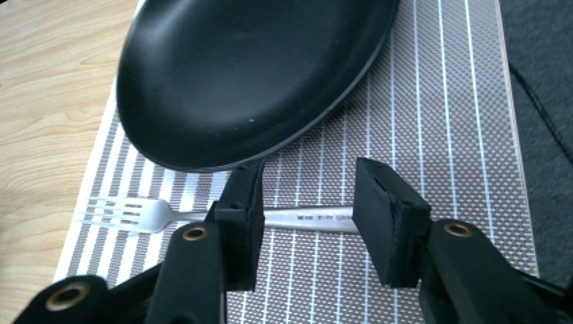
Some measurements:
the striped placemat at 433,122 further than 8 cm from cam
yes
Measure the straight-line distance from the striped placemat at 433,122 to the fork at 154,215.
about 17.8 cm
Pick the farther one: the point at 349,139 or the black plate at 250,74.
the black plate at 250,74
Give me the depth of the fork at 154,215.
about 19.7 cm
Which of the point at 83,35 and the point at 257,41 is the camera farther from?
the point at 83,35
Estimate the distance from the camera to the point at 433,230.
about 6.8 cm
